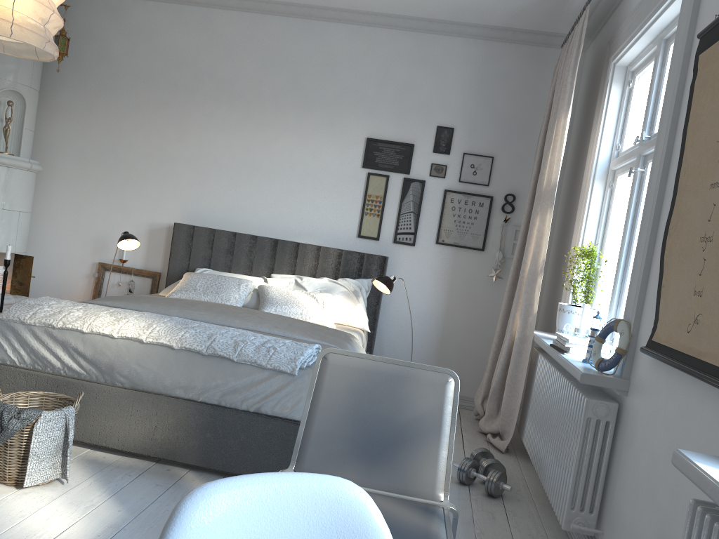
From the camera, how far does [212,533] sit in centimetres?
67

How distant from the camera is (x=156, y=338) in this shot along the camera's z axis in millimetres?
2749

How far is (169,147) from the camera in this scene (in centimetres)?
497

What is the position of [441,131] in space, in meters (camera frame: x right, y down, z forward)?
(0.62, -1.12, 4.68)

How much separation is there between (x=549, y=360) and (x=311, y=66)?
2.89 meters

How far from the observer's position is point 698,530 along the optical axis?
1.39 metres

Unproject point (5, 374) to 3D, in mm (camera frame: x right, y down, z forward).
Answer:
(-1600, 423, 2818)

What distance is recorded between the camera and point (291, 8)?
15.5 feet

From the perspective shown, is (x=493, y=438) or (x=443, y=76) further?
(x=443, y=76)

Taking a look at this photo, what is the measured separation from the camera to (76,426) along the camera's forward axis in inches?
110

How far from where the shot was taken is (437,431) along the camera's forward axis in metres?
1.75

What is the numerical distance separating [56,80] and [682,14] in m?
4.59

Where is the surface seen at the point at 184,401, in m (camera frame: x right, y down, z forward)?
(-0.77, 0.53, 2.72)

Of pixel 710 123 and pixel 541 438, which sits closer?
pixel 710 123

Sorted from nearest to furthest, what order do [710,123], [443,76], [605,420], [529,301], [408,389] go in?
[408,389] < [710,123] < [605,420] < [529,301] < [443,76]

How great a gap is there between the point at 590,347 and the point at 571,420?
0.33 metres

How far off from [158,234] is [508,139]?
2830 mm

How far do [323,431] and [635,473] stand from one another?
1189 millimetres

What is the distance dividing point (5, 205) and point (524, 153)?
12.6 ft

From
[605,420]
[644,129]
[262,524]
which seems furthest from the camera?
[644,129]

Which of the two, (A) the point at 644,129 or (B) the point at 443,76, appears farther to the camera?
(B) the point at 443,76

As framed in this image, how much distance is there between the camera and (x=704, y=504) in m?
1.42

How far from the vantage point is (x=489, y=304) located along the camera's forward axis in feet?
15.4
